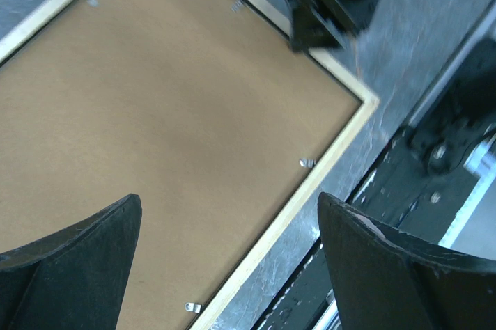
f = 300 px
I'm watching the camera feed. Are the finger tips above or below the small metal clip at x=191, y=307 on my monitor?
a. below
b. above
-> b
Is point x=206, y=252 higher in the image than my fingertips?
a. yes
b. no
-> b
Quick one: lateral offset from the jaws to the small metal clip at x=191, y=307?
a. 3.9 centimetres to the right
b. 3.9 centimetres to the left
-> b
